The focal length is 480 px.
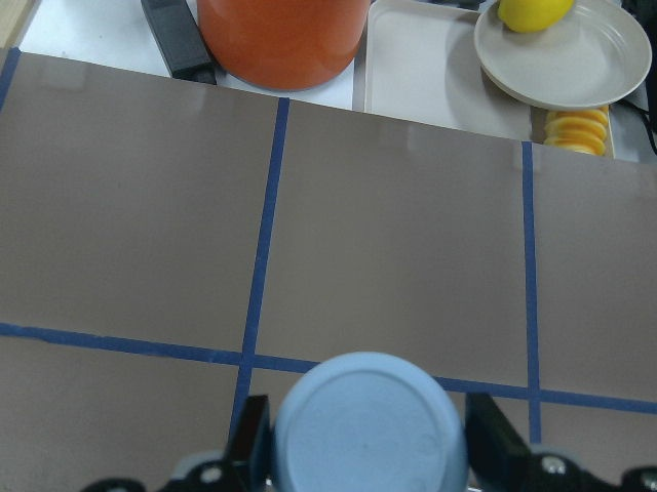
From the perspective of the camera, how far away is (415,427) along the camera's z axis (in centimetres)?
13.6

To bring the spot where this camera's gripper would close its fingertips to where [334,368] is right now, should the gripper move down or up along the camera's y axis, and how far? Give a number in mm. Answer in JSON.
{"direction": "up", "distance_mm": 21}

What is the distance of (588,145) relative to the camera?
531 millimetres

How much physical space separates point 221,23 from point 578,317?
1.410ft

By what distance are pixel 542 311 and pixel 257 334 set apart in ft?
0.81

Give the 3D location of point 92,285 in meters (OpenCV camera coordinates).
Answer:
(-0.183, 0.030, 0.368)

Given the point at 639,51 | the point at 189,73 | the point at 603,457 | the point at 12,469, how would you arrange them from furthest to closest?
1. the point at 639,51
2. the point at 189,73
3. the point at 603,457
4. the point at 12,469

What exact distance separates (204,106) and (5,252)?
200 millimetres

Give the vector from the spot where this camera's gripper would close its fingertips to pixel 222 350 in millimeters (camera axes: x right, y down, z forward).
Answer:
(-95, 23, 208)

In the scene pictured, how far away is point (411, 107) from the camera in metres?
0.55

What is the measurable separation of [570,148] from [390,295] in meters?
0.29

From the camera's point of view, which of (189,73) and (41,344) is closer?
(41,344)

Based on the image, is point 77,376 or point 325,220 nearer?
point 77,376

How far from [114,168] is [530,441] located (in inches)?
16.00

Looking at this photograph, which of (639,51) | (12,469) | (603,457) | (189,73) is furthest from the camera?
(639,51)

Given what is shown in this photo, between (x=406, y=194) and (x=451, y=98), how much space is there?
0.20m

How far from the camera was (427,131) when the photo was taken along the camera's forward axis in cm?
45.6

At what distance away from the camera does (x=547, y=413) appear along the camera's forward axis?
15.39 inches

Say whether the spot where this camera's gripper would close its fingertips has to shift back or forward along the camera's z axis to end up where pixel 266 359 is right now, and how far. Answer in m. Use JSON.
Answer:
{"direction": "forward", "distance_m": 0.210}

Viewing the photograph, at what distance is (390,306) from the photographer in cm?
39.8

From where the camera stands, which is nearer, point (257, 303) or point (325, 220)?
point (257, 303)

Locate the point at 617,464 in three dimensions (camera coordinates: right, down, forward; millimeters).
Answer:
(233, 178, 385)

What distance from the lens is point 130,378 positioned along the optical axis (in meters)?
0.35

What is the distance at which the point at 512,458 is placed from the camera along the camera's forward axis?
114mm

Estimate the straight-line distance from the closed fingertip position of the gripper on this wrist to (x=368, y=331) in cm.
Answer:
23.0

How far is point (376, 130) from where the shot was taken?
0.45m

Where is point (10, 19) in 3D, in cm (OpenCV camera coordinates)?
(-33.9, -24.0, 50.0)
